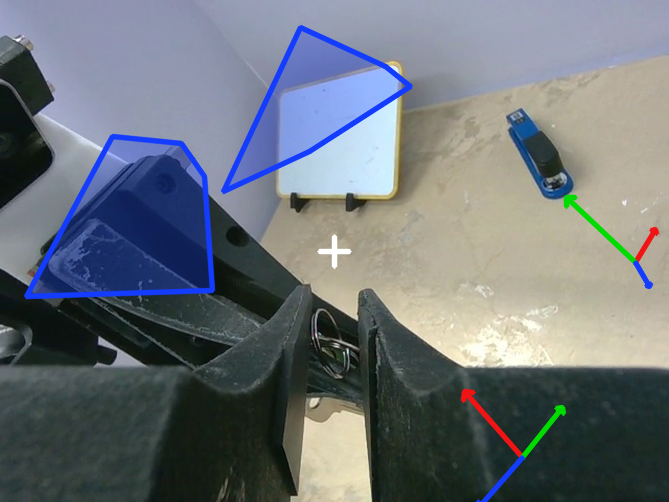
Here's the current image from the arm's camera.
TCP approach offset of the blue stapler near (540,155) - 12.4 inches
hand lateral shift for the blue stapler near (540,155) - 9.4 inches to the right
